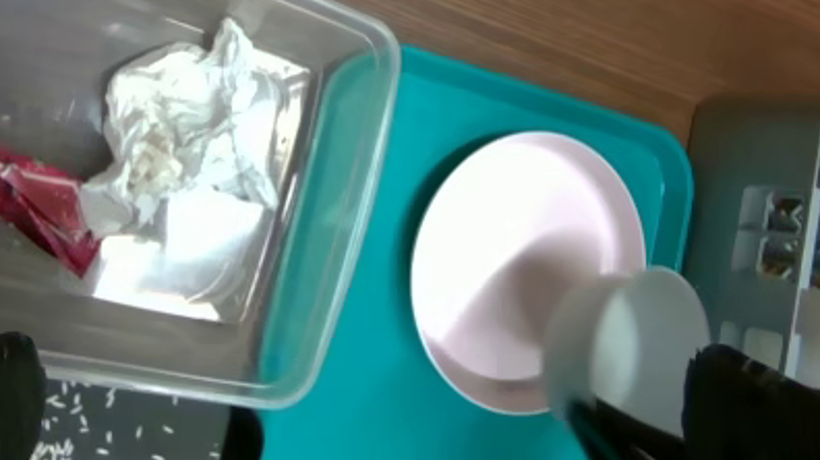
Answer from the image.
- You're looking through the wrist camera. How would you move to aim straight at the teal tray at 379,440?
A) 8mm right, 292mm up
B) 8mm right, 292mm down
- B) 8mm right, 292mm down
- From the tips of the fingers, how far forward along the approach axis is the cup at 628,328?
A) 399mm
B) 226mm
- B) 226mm
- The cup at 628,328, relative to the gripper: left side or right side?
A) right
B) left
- A) right
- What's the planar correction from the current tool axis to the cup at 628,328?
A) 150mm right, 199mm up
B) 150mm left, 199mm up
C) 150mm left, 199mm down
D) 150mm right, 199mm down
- D) 150mm right, 199mm down
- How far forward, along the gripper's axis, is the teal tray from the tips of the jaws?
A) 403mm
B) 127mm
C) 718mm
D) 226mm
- D) 226mm
